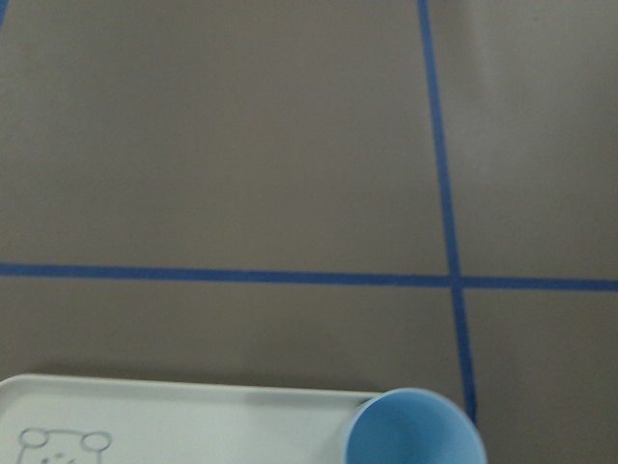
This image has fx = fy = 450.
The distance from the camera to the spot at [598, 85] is 433 mm.
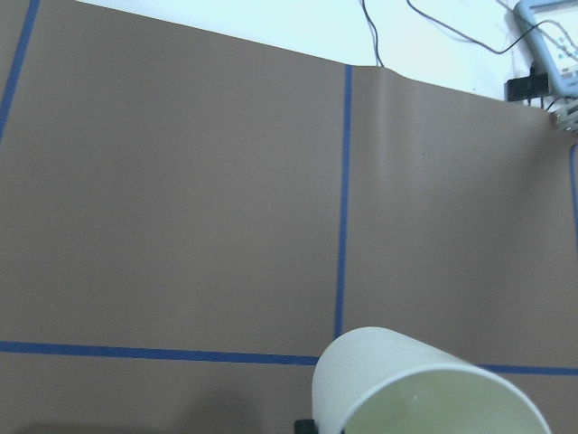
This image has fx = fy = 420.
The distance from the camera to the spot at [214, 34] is 544 mm.
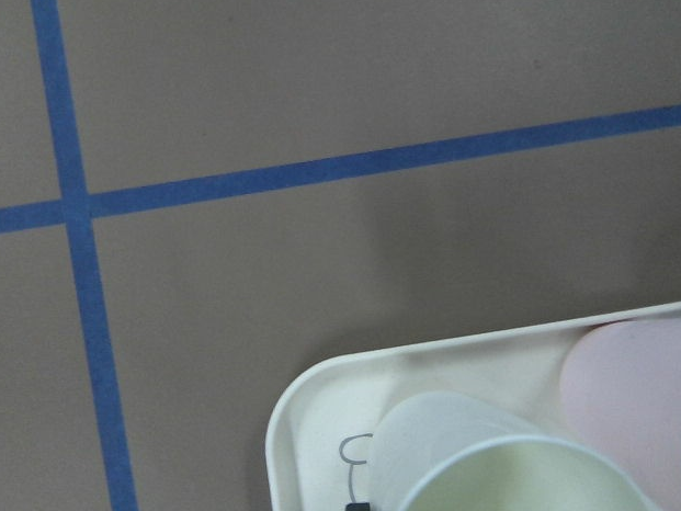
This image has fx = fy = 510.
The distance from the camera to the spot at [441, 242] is 224 mm.
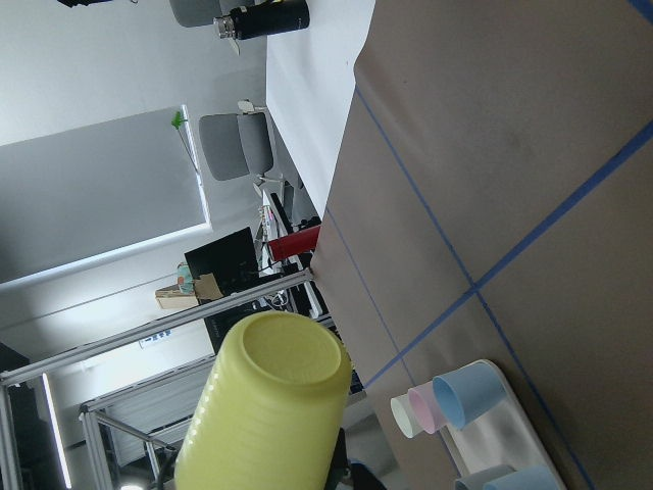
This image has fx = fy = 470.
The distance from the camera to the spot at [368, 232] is 961 mm.
